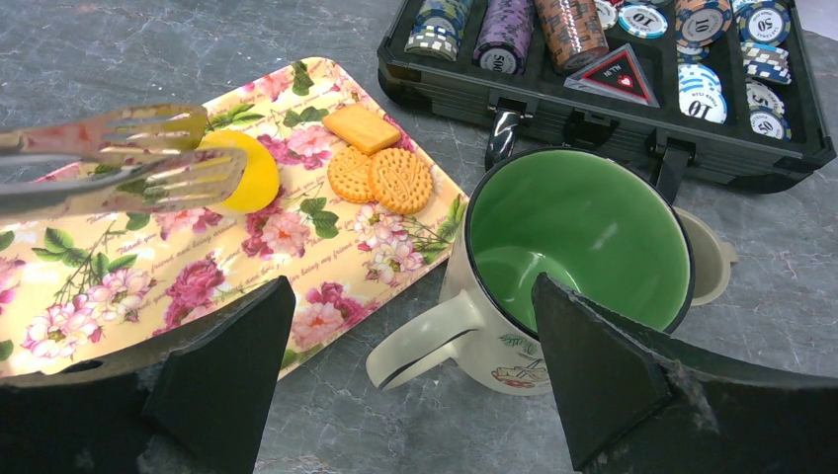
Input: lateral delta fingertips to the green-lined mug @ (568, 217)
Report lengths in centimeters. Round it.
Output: Looks like 9 cm right.
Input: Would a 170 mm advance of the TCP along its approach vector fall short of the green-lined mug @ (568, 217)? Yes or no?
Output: no
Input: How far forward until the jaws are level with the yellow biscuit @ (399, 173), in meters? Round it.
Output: Looks like 0.14 m.
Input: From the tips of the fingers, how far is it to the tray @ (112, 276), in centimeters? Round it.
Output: It measures 23 cm.
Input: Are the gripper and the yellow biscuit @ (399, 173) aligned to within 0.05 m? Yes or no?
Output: no
